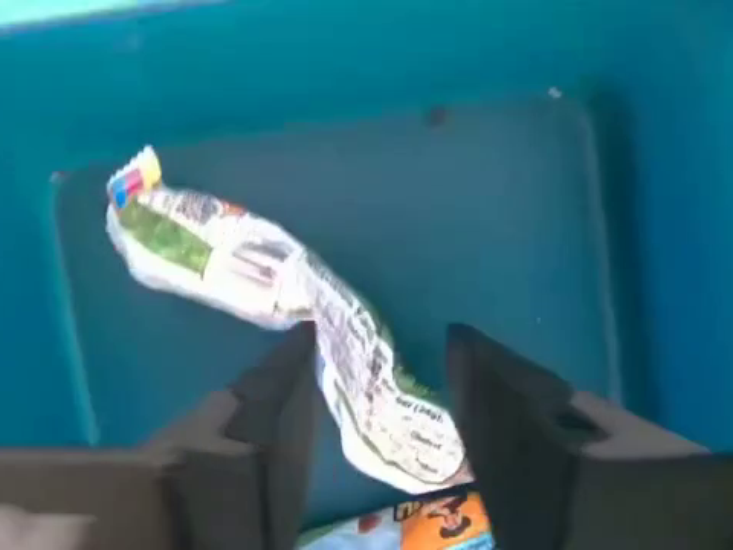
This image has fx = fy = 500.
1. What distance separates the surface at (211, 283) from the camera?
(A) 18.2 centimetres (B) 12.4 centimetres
B
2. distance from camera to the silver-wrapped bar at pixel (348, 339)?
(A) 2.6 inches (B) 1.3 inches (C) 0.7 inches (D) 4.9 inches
D
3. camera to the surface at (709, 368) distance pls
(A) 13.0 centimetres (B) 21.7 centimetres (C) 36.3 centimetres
A
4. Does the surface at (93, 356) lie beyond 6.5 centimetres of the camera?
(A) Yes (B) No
A
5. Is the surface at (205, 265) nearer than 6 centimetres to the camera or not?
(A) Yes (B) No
B
